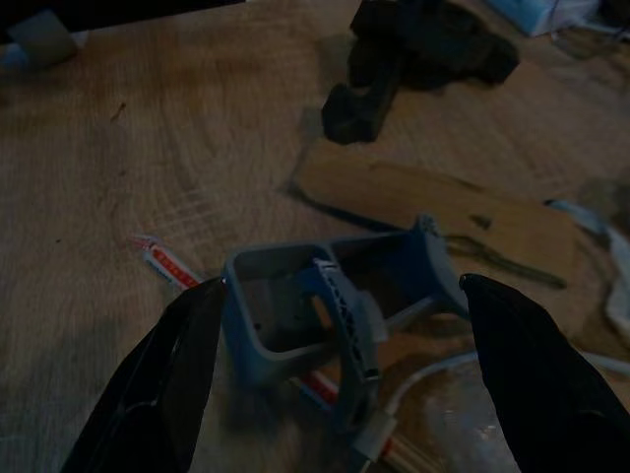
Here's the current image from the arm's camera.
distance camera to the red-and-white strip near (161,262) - 8 inches
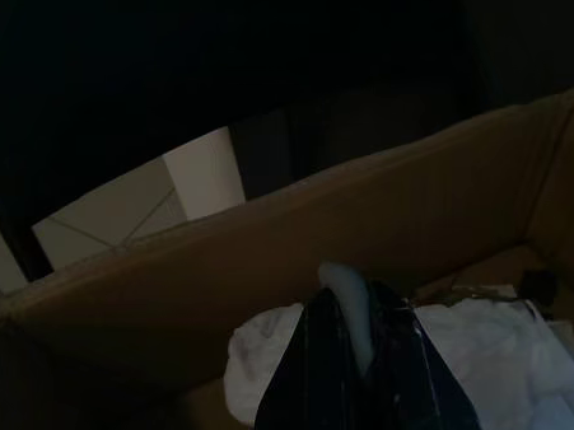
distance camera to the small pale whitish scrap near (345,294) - 3 inches
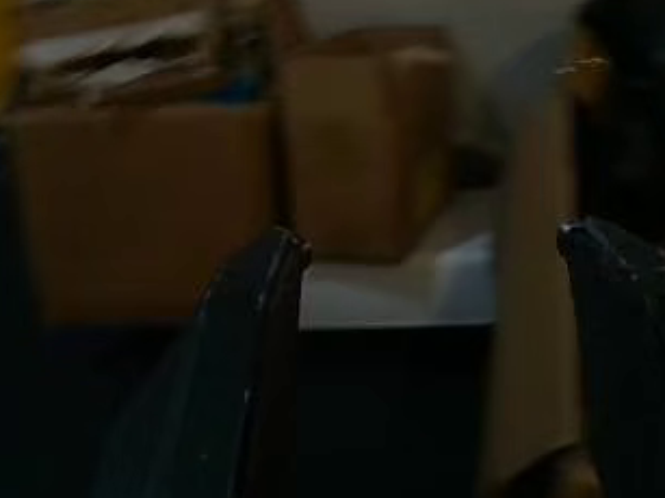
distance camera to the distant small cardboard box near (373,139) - 34 inches
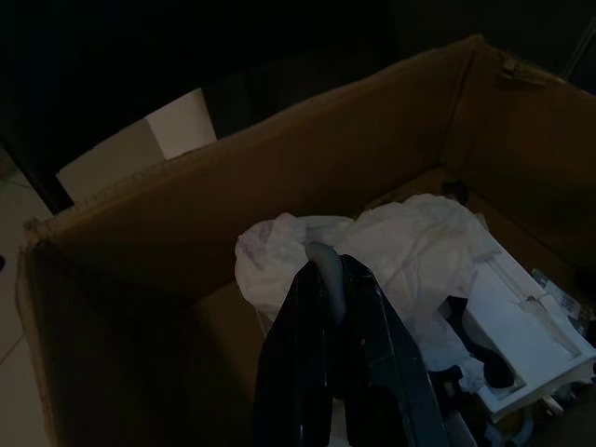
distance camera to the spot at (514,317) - 13 inches
